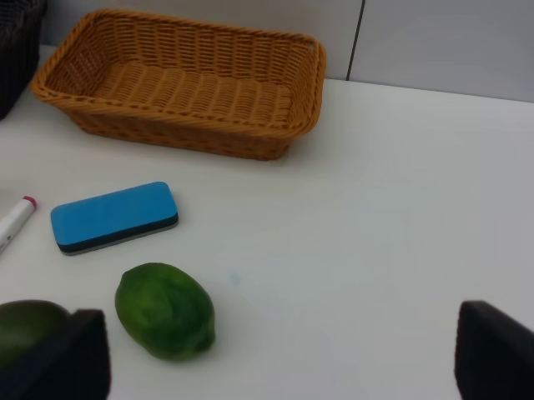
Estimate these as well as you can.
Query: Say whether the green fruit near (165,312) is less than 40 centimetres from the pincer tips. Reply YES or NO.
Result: YES
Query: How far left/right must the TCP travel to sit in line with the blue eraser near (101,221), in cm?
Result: left 15.3
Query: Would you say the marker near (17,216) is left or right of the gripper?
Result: left
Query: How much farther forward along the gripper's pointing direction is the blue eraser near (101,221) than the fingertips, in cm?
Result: 31.7
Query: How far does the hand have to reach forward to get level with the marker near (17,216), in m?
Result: 0.329
